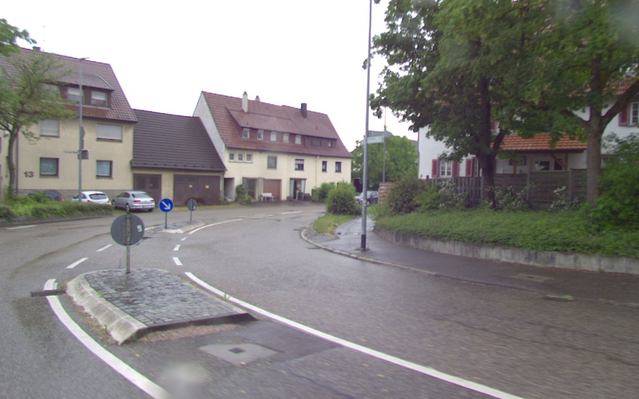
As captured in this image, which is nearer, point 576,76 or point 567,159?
point 576,76

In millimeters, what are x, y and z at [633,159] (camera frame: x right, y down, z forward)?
(7189, -890, 10470)

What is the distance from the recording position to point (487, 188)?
1802cm

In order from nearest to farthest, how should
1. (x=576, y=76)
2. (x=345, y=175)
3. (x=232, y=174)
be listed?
(x=576, y=76) → (x=232, y=174) → (x=345, y=175)

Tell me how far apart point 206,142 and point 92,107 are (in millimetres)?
11253

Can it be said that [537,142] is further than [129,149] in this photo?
No

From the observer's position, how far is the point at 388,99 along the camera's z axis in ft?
65.6

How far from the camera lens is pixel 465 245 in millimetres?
13186

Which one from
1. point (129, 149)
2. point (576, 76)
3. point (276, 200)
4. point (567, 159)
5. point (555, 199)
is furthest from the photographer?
point (276, 200)

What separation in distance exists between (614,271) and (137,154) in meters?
37.0

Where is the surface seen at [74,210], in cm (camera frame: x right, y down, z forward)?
(-1270, 57, 2458)

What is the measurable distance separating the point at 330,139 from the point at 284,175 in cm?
900

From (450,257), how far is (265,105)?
42.4 meters

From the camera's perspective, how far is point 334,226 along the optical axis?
75.3 feet

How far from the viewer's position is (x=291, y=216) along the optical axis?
3437cm

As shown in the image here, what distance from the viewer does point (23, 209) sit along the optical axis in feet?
73.0

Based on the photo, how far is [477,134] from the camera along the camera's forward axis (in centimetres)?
1576

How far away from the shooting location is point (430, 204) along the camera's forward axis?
17.5 metres

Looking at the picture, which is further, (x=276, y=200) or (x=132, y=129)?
(x=276, y=200)

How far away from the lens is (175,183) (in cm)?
4117

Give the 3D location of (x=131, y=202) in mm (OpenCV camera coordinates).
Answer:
(-13493, 200, 33943)

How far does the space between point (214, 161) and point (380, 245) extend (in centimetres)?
3037

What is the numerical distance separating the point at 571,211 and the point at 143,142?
35.8 m
